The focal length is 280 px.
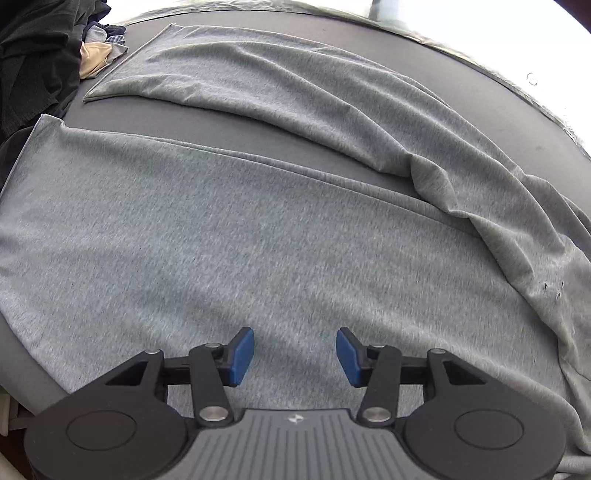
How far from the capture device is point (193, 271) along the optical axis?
0.19 metres

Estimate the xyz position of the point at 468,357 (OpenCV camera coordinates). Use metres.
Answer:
(0.136, 0.069, 0.177)

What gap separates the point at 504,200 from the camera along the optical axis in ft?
0.73

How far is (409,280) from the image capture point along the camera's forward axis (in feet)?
0.66

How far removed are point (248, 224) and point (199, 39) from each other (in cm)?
38.5

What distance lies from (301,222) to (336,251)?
0.04 metres

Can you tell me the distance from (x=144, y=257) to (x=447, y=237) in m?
0.25

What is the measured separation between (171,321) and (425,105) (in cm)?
33.2

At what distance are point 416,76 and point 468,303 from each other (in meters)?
0.33

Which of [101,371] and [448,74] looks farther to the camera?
[448,74]

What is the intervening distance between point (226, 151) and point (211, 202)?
54mm

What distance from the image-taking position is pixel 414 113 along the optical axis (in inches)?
9.51

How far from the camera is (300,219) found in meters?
0.21

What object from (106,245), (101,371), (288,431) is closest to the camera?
(288,431)

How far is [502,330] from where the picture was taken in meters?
0.19

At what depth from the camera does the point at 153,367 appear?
8.1cm

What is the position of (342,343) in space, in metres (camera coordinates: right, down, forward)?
(0.023, 0.036, 0.129)

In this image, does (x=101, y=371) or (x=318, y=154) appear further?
(x=318, y=154)

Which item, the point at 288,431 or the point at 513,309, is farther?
the point at 513,309

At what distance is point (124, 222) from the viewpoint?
0.20m

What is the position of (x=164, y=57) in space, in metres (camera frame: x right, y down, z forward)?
(-0.200, -0.326, 0.299)

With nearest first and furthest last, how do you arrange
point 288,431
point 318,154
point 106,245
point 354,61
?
point 288,431
point 106,245
point 318,154
point 354,61

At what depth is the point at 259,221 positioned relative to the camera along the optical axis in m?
0.21
